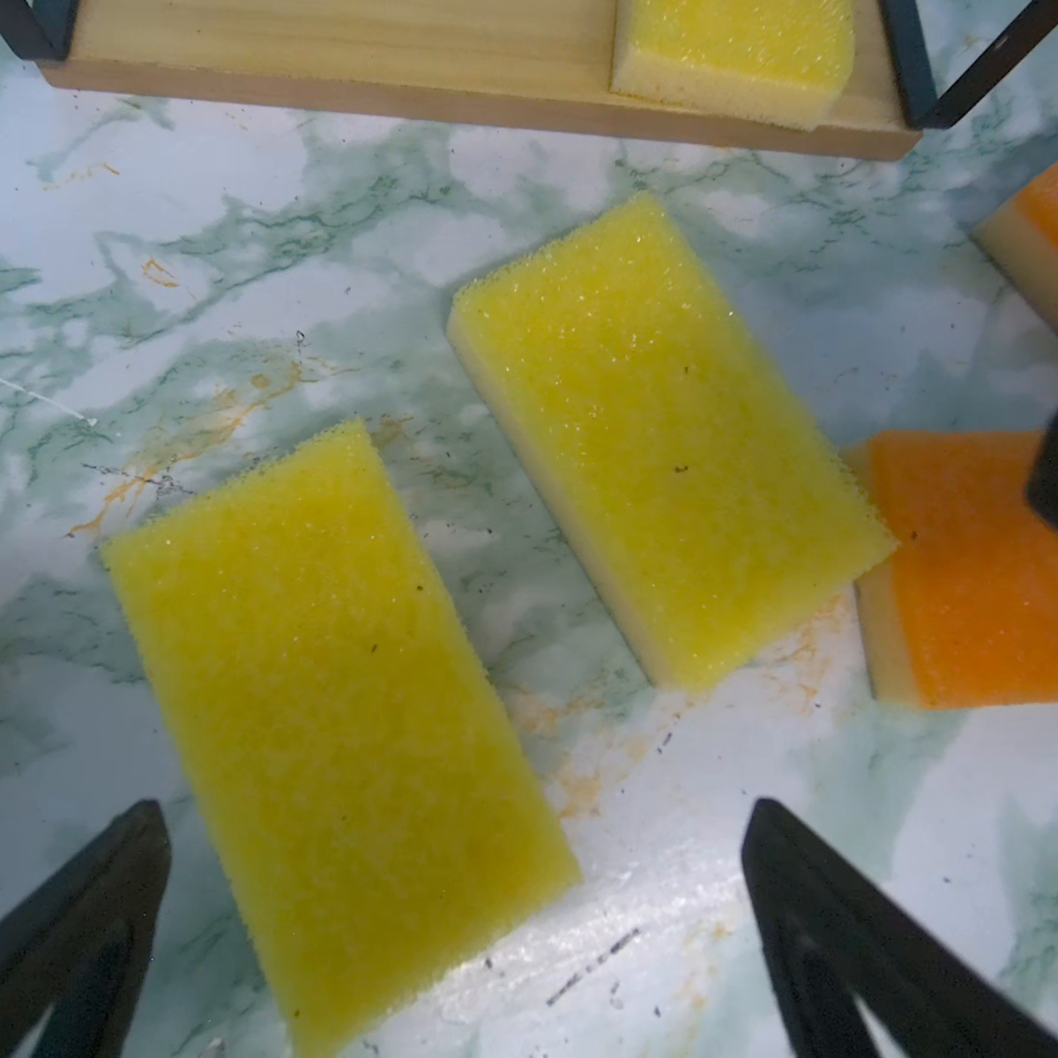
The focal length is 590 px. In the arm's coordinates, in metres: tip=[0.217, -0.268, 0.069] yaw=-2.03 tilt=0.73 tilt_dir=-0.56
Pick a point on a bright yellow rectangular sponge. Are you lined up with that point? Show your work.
Bright yellow rectangular sponge: pixel (376, 813)
Where the gripper would land if lowered straight down: (430, 783)
Error right in the picture ≈ -0.013 m
Error up in the picture ≈ -0.006 m
Picture right, in the arm's axes = (cos(yaw), sin(yaw)) = (cos(-2.03), sin(-2.03)) = (-0.443, -0.896)
Picture up, in the arm's axes = (-sin(yaw), cos(yaw)) = (0.896, -0.443)
Move = error right * picture right + error up * picture up = -0.013 * (-0.443, -0.896) + (-0.006) * (0.896, -0.443) = (0.000, 0.014) m
New position = tip + move = (0.217, -0.268) + (0.000, 0.014) = (0.217, -0.254) m
Length of the move = sqrt(0.000^2 + 0.014^2) = 0.014 m
Lined up (within 0.02 m)? 0.014 < 0.02, so yes
